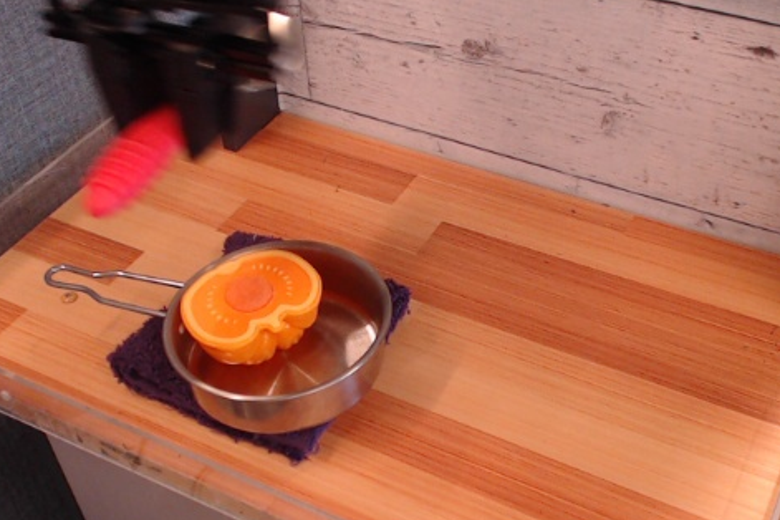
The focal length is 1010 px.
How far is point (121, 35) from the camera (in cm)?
37.4
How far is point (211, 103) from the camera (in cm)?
37.2
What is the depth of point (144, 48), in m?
0.376
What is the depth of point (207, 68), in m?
0.363
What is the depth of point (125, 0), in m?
0.353
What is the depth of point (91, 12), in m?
0.373
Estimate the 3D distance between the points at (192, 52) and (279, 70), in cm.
3.1
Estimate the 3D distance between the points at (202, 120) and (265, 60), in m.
0.037
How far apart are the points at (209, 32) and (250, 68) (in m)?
0.019
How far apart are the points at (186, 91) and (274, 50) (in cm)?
3.7
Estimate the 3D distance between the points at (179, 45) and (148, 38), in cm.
2.2
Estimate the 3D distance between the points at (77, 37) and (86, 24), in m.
0.019
